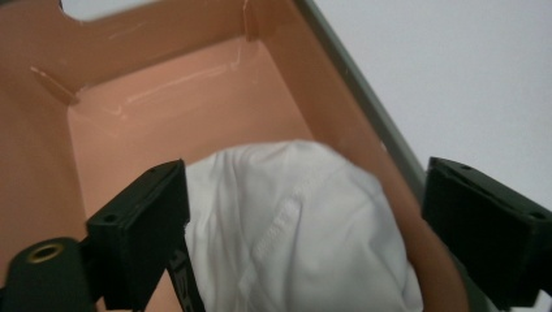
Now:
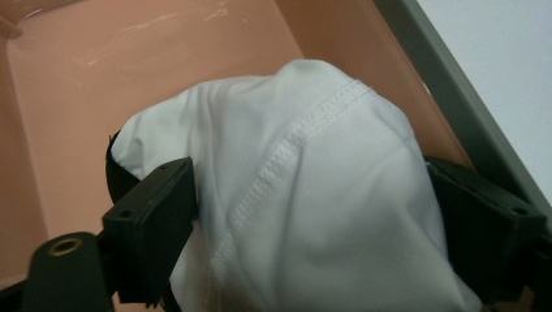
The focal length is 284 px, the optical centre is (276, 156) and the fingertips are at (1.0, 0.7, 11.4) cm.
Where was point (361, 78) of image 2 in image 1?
[343, 149]
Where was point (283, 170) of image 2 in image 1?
[290, 219]
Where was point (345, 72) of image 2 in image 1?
[331, 146]
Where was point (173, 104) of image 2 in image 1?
[204, 164]
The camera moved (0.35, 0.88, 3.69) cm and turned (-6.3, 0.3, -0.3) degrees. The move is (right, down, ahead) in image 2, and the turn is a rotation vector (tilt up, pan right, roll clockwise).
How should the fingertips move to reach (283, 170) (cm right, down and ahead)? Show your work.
Same point in image 1: (290, 219)
Lens distortion: small
With the camera's turn undone = (290, 219) rotated by (6.3, -0.3, 0.3) degrees = (288, 187)
Shift in y = 187 − 170 = 17 px
Pixels from centre = 187 − 156 = 31 px
Depth = (focal length × move down − pixels from centre × move ahead) ÷ shift = (284 × 0.88 − 31 × 3.69) ÷ 17 = (249.92 − 114.39) ÷ 17 = 135.53 ÷ 17 = 8.0 cm
Right of the camera = (x − centre x) × depth ÷ focal length = (283 − 276) × 8.0 ÷ 284 = 0.2 cm
Down from the camera = (y − centre y) × depth ÷ focal length = (170 − 156) × 8.0 ÷ 284 = 0.4 cm
From the fingertips = (right, down, depth) − fingertips = (0.2, 0.4, 8.0) − (1.0, 0.7, 11.4) = (-0.8, -0.3, -3.4) cm
Between the fingers? maybe
